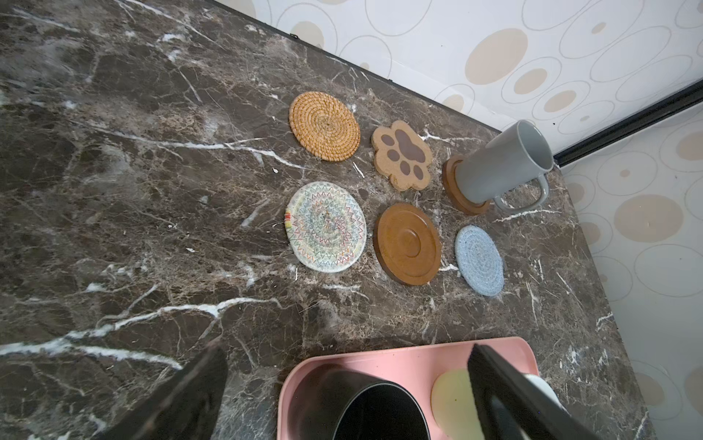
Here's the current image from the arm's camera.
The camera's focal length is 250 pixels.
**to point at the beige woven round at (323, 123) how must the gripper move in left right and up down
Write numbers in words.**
Three centimetres to the left, five centimetres up.

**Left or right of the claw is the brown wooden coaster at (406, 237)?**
Right.

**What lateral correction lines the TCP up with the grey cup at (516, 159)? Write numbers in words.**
Twenty-four centimetres to the right.

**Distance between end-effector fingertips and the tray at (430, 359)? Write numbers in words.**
Twenty-six centimetres.

